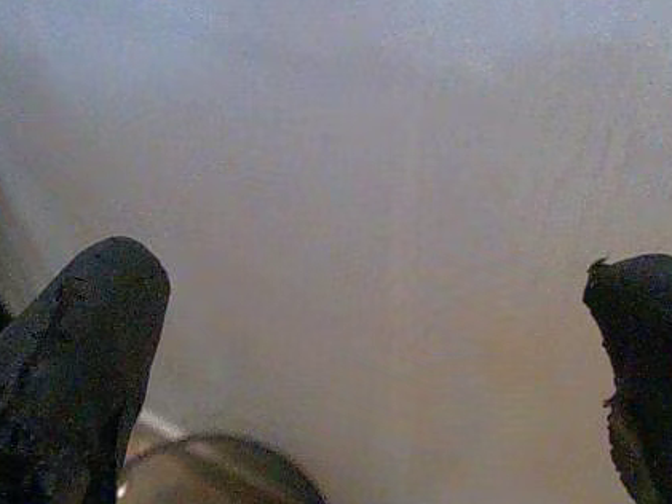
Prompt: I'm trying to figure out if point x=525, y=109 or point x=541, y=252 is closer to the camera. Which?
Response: point x=525, y=109

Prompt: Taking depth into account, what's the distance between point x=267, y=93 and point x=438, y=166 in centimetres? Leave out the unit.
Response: 8.8

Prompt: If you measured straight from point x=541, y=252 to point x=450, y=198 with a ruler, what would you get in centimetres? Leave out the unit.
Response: 4.6

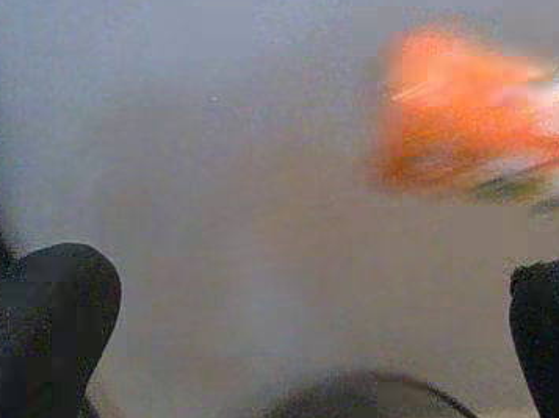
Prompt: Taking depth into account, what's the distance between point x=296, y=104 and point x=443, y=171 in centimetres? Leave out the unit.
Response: 20.8

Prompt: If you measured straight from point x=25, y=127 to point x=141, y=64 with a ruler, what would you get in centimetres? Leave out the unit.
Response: 9.4

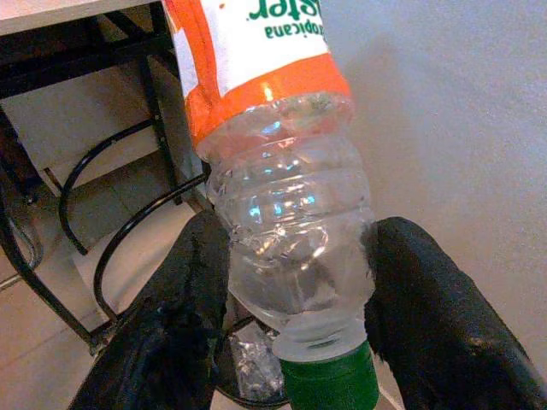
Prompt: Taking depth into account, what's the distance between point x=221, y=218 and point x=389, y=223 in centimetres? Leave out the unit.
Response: 4.5

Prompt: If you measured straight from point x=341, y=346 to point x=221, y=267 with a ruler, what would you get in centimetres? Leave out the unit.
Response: 3.9

